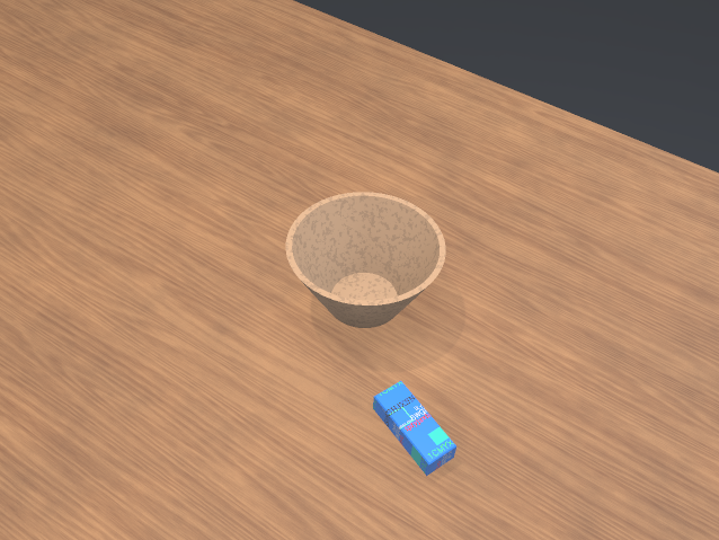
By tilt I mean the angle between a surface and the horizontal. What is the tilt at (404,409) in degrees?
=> 0°
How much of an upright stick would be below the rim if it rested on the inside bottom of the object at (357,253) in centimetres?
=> 5.8 centimeters
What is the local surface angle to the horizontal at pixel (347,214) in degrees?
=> 65°
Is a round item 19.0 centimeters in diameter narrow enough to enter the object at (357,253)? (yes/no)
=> no
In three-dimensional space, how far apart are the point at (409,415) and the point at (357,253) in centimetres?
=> 15.0 centimeters
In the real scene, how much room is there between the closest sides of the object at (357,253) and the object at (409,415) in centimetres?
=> 4.8 centimeters
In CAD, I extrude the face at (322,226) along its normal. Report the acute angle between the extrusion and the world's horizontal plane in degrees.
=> 25°
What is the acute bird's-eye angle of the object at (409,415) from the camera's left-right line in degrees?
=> 56°
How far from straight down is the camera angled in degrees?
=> 43°
